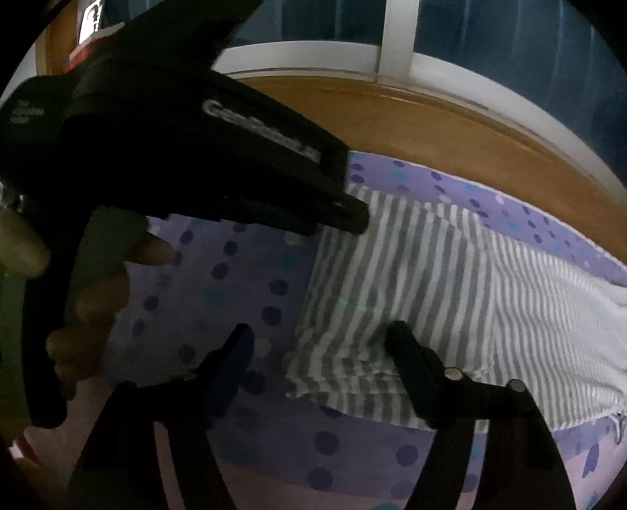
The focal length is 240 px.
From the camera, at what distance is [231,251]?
14.8cm

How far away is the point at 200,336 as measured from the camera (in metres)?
0.113

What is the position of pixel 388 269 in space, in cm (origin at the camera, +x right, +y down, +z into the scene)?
(4.3, 0.8, 13.5)

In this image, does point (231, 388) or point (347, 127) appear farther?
point (347, 127)

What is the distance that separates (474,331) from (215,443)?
14.9 cm

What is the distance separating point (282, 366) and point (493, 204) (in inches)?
9.41

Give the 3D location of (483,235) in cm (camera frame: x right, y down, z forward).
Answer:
(13.5, -1.7, 15.8)

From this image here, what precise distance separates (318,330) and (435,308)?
6.7 cm

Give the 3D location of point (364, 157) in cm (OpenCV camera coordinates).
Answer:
(4.9, -9.4, 21.7)

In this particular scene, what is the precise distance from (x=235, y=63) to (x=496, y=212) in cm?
41.5

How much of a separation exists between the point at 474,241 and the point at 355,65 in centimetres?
28.4

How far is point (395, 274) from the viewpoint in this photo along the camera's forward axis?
0.134 m

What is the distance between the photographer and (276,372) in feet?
0.345

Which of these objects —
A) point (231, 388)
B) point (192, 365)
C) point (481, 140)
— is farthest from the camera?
point (481, 140)

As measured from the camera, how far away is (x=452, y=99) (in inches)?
8.60

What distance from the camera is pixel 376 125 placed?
0.216 metres

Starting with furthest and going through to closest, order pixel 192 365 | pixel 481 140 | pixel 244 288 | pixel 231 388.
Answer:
pixel 481 140, pixel 244 288, pixel 192 365, pixel 231 388

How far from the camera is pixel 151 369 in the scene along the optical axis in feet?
0.325

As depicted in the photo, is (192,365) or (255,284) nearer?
(192,365)

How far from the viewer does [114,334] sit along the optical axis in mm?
108

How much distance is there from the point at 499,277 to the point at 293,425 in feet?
0.538

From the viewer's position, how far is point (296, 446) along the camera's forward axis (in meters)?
0.083

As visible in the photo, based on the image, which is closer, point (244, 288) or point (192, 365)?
point (192, 365)
